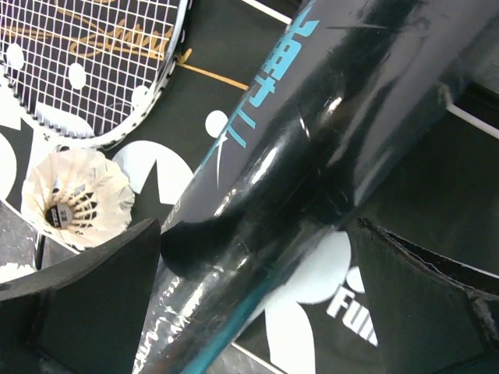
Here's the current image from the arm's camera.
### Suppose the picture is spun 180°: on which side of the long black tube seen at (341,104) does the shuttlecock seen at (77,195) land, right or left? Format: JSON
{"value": "right"}

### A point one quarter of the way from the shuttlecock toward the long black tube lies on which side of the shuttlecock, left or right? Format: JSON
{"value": "right"}

